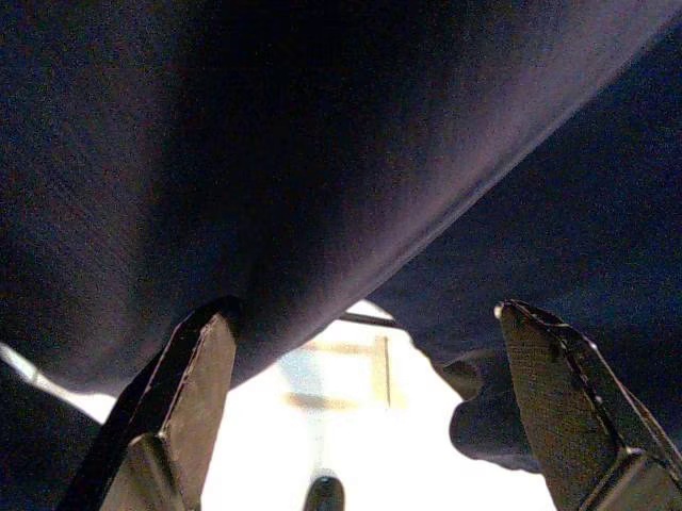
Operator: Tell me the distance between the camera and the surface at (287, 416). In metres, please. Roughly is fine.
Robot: 0.71
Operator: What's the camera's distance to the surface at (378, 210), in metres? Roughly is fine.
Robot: 0.09
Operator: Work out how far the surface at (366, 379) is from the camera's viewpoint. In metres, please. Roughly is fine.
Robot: 0.80
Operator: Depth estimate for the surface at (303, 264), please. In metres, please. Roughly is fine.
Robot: 0.10
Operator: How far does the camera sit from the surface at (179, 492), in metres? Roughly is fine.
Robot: 0.08
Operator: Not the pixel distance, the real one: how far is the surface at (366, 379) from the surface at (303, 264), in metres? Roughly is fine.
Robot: 0.74
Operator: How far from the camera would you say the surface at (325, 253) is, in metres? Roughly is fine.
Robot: 0.09
